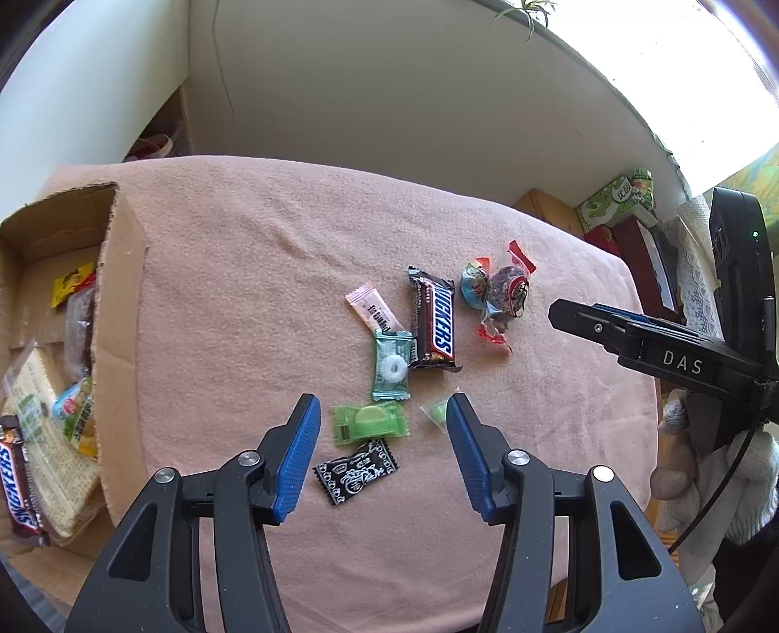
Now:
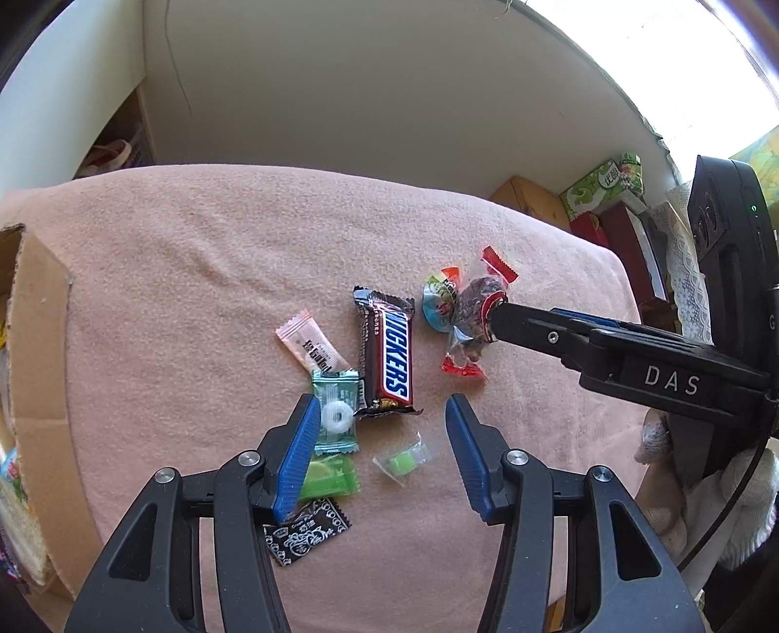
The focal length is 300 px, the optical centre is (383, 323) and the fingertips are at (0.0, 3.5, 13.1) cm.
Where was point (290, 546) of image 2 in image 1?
[346, 482]
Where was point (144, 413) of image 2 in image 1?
[220, 359]
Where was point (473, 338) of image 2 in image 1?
[501, 312]
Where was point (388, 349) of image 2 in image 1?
[437, 314]
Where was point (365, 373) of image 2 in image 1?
[417, 334]
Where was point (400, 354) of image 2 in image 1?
[446, 319]
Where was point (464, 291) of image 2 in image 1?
[493, 277]
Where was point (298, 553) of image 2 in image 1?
[351, 491]
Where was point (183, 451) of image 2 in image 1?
[255, 394]
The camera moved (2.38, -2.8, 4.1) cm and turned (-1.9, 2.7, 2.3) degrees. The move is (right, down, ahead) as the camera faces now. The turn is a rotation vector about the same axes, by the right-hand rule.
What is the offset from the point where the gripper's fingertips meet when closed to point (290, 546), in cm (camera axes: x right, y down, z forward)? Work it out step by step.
In image 1: (346, 482)
Lens distortion: too large to triangulate
Depth ≈ 12.2 cm
Right of the camera ≈ -5.0 cm
Down from the camera ≈ 11.9 cm
Offset = (right, down, depth) - fingertips = (-5.0, 11.9, 12.2) - (0.0, 3.5, 13.1) = (-5.0, 8.4, -0.9) cm
Between the fingers? no
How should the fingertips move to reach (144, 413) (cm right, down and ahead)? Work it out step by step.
In image 1: (220, 359)
Lens distortion: too large to triangulate
Depth ≈ 12.0 cm
Right of the camera ≈ -13.2 cm
Down from the camera ≈ 4.9 cm
Offset = (right, down, depth) - fingertips = (-13.2, 4.9, 12.0) - (0.0, 3.5, 13.1) = (-13.2, 1.4, -1.1) cm
Between the fingers? no
